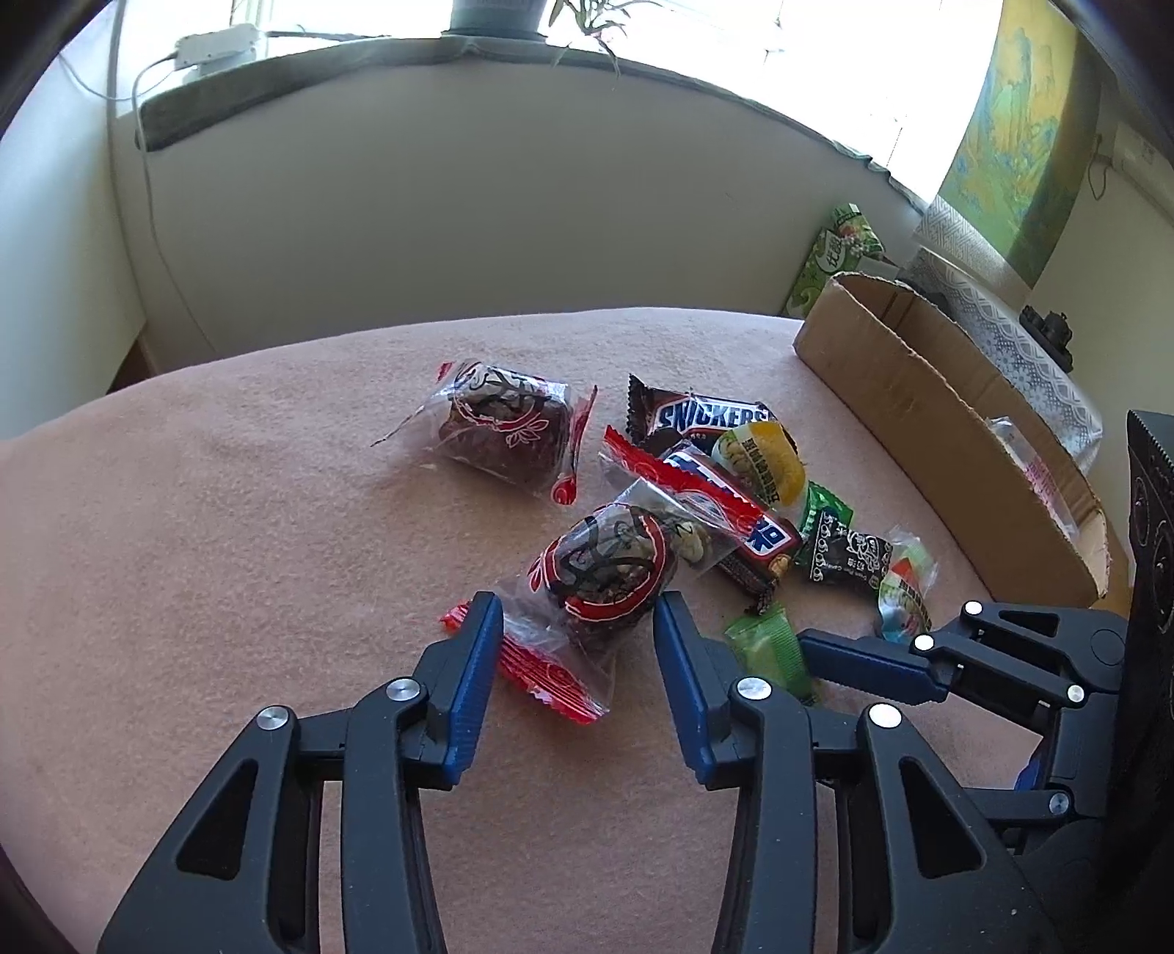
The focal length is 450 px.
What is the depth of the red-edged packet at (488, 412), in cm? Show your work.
Actual span ≈ 3.6 cm
Edge pixels: (476, 467), (499, 366)
Span in the image = √((499 − 476)² + (467 − 366)²) = 104 px
Depth = focal length × actual span / span in the image = 450 × 3.6 / 104 = 15.6 cm
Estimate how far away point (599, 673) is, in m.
0.111
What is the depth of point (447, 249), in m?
0.530
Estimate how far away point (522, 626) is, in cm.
11.3
